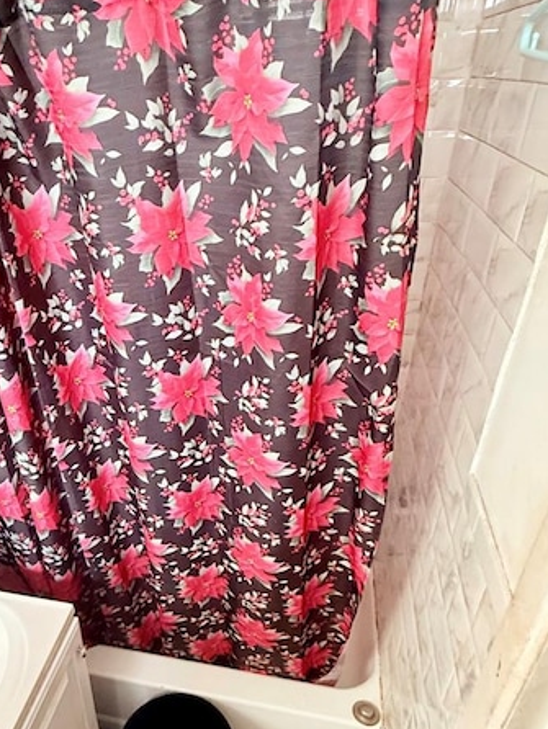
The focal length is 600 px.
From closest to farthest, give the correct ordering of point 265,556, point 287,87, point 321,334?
point 287,87
point 321,334
point 265,556

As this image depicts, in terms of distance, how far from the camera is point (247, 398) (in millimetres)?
1092

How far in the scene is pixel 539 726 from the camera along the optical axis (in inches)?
28.7

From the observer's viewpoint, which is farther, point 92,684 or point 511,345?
point 92,684

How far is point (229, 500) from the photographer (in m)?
1.24

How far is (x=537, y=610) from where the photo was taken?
2.21ft

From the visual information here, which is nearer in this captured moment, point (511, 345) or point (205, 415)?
point (511, 345)

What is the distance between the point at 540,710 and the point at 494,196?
0.84m

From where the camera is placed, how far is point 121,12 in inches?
33.0

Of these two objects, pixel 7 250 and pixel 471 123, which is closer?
pixel 7 250

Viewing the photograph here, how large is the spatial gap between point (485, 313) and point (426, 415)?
42 cm

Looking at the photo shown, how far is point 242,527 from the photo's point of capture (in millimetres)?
1241

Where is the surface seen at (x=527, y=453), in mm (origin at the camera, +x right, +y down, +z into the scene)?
(305, 116, 783)

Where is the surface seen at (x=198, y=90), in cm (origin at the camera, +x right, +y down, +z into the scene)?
(-11, -38, 88)

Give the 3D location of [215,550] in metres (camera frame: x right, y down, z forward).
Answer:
(-0.14, 0.43, 1.33)

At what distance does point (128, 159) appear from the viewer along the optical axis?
92 centimetres

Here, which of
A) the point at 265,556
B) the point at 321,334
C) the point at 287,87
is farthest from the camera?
the point at 265,556

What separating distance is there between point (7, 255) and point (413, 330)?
3.86 ft

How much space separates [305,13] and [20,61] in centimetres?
41

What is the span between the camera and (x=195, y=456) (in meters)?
1.20

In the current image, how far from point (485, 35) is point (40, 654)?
5.09 feet

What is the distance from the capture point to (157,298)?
1.02 metres

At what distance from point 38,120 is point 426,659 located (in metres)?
1.18
